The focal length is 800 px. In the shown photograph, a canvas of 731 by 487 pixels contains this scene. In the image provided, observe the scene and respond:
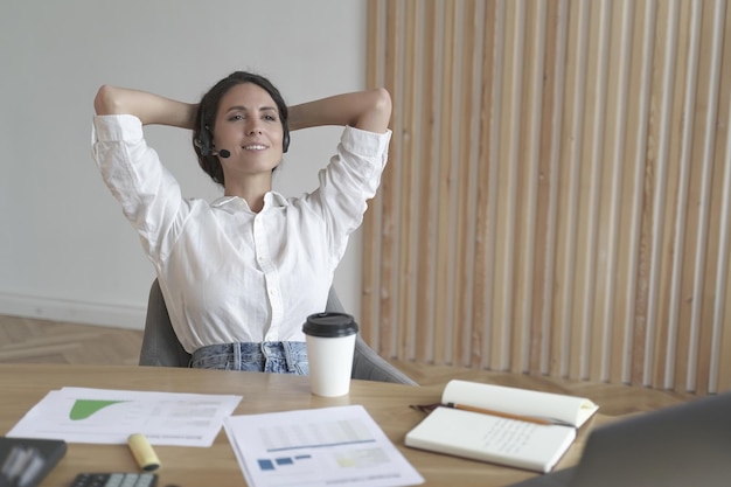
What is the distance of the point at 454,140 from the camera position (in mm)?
3812

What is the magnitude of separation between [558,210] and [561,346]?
63cm

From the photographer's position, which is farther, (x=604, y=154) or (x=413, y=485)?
(x=604, y=154)

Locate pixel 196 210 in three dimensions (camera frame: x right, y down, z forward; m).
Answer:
(-0.41, -0.08, 1.97)

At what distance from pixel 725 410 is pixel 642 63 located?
3.03 metres

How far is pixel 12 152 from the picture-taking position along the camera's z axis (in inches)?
188

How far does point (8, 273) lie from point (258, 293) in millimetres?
3584

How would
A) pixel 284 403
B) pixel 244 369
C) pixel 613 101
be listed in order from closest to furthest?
pixel 284 403, pixel 244 369, pixel 613 101

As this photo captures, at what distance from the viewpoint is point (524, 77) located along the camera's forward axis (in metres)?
3.65

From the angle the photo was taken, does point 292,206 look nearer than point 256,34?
Yes

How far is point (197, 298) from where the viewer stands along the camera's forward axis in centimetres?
187

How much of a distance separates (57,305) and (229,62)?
1.81 metres

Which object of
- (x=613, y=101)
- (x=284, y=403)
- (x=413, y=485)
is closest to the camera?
(x=413, y=485)

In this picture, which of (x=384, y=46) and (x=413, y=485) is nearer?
(x=413, y=485)

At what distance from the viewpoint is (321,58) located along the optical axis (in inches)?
159

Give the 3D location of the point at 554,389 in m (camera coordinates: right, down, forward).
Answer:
(0.86, 0.66, 3.64)

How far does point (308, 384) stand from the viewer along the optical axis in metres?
1.48

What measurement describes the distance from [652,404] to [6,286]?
3.77m

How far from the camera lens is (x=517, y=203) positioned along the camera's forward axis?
3.75 meters

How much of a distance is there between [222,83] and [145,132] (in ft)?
8.19

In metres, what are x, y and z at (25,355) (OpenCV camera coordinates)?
(-1.74, 0.57, 4.09)

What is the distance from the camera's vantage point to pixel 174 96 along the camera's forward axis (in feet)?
14.4

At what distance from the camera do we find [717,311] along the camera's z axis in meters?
3.53
